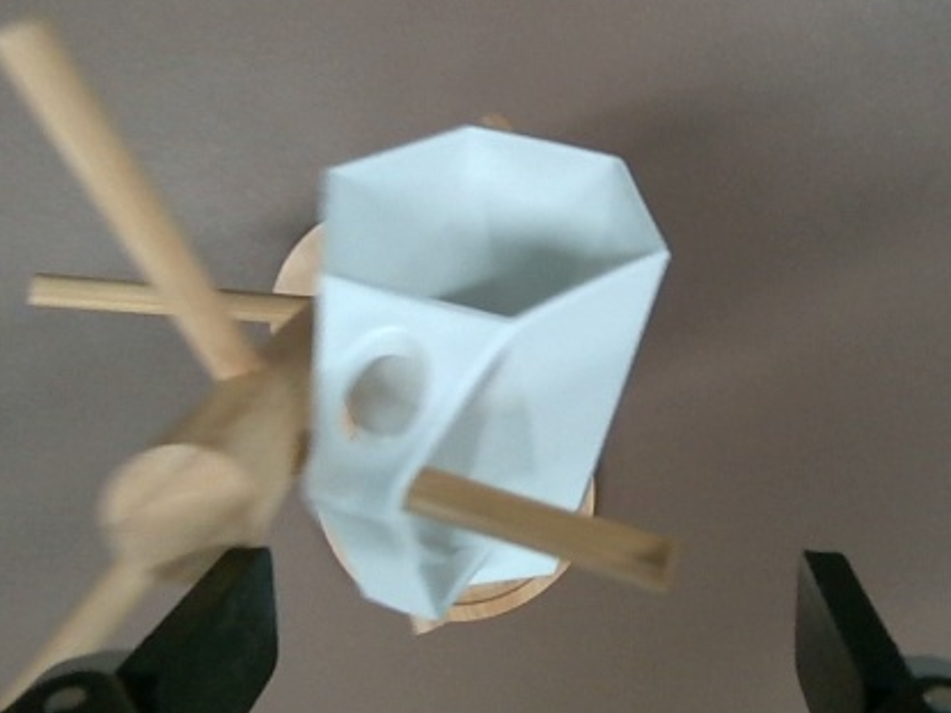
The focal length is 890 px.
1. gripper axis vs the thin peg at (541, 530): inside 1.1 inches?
Yes
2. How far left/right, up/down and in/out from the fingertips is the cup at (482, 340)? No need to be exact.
0 inches to the left, 2 inches up, 1 inch forward
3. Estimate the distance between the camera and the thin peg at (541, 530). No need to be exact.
7 inches
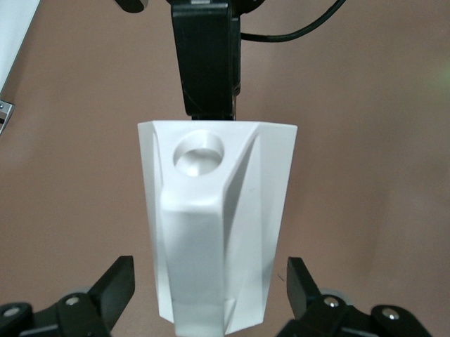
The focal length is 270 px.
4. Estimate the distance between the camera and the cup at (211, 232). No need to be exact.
4 inches
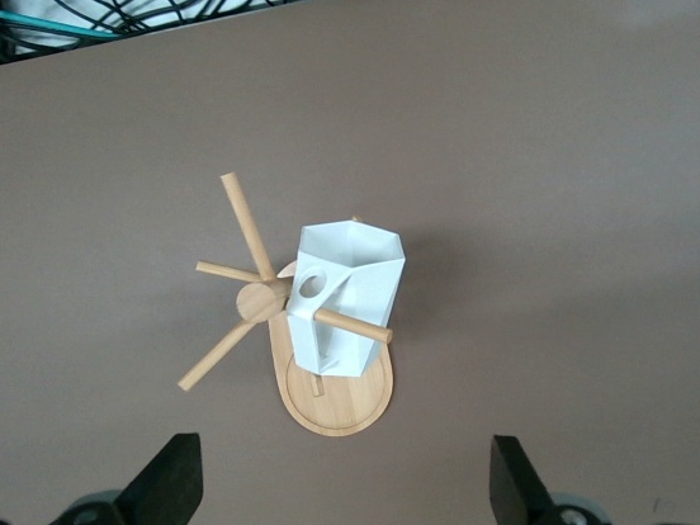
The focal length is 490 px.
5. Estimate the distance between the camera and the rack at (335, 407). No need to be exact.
23 inches
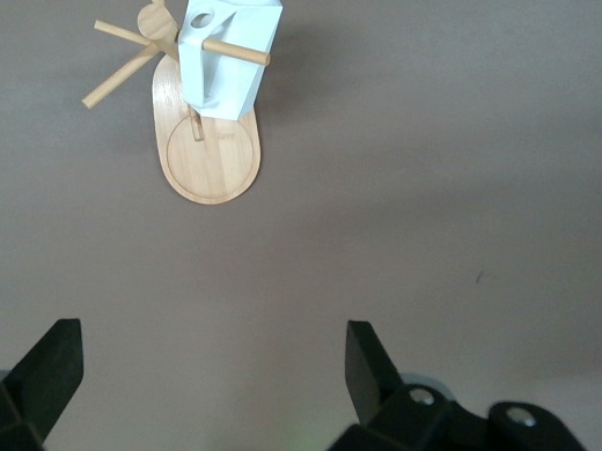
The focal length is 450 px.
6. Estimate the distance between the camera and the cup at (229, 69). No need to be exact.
15 inches
